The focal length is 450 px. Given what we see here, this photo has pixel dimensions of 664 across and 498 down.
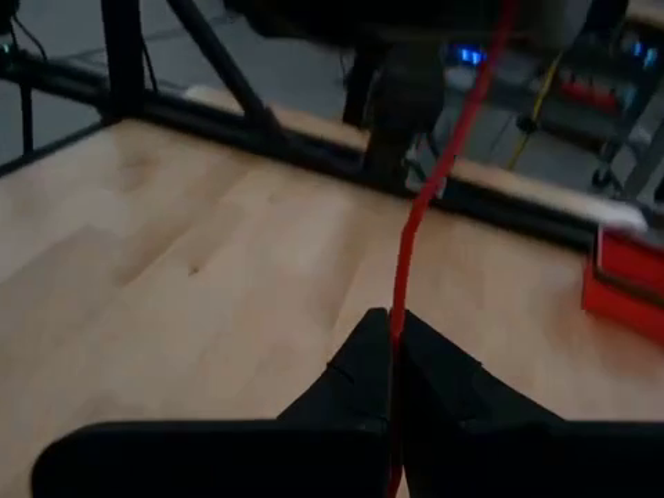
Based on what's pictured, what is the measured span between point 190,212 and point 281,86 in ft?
8.438

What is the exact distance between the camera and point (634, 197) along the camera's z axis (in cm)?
229.2

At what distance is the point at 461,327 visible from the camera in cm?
39.9

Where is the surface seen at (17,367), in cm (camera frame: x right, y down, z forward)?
(-20.8, 7.8, 30.0)

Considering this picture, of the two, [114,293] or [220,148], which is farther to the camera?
[220,148]

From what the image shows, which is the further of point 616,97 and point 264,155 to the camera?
point 616,97

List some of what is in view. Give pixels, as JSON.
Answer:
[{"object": "red wire", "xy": [394, 325]}]

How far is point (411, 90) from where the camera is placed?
48.7 centimetres

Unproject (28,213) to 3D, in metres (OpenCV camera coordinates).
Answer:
(-0.284, -0.033, 0.425)

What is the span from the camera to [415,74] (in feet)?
1.570

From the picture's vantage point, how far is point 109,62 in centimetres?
57.6

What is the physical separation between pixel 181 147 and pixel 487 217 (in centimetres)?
39.3

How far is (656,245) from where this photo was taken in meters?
0.483

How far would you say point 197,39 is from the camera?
1.776ft

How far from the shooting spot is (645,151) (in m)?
2.198

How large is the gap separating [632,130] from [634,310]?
262.0 centimetres

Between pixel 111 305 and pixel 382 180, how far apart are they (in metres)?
0.339

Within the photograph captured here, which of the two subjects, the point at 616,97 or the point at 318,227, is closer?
the point at 318,227
